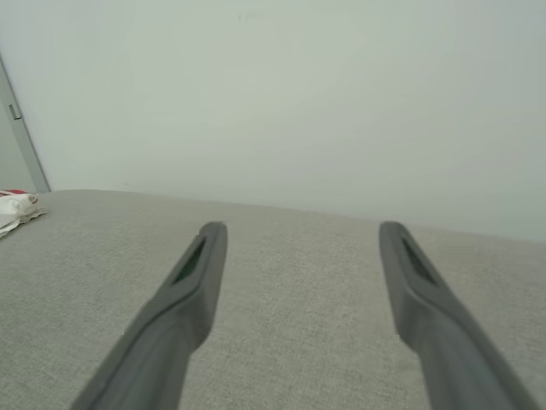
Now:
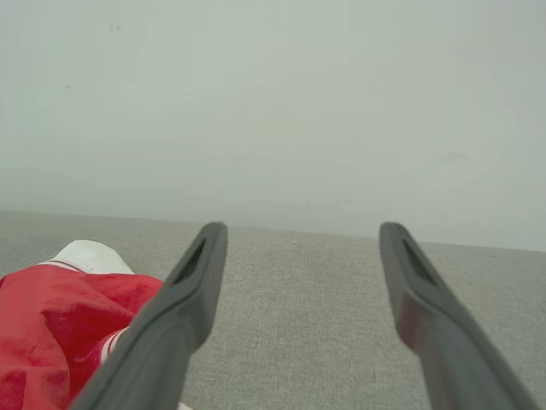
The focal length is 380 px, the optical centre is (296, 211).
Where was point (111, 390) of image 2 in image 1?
on the gripper
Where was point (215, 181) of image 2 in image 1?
[343, 170]
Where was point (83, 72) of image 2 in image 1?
[220, 61]
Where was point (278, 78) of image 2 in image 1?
[422, 59]
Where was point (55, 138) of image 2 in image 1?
[192, 127]
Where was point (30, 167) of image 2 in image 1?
[168, 154]
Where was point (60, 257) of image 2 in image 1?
hidden
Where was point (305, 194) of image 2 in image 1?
[442, 187]
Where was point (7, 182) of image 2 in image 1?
[148, 168]
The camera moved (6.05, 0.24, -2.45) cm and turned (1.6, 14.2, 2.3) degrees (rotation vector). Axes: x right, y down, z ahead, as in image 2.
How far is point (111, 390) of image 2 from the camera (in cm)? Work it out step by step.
In image 1: it moves with the camera, so can't triangulate
Depth by eye ≈ 6.2 cm
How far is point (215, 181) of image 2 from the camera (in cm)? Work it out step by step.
In image 1: (343, 170)
Lens distortion: small
Corrected for the turn = (343, 170) rotated by (-1.6, -14.2, -2.3) degrees = (247, 181)
Shift in x = 247 - 215 = 32 px
Pixels from centre = 247 - 296 = -49 px
Depth = (focal length × move right - pixels from centre × move ahead) / shift = (380 × 6.05 - (-49) × (-2.45)) / 32 = (2299 - 120.05) / 32 = 2178.95 / 32 = 68.1 cm
